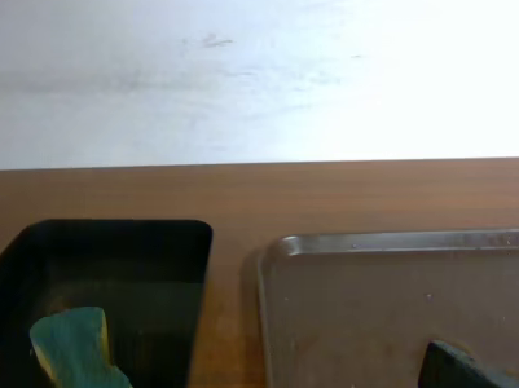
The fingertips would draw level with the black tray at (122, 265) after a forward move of 282 mm.
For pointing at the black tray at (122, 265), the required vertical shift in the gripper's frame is down.
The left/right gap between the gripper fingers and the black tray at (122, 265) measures 94 mm left.
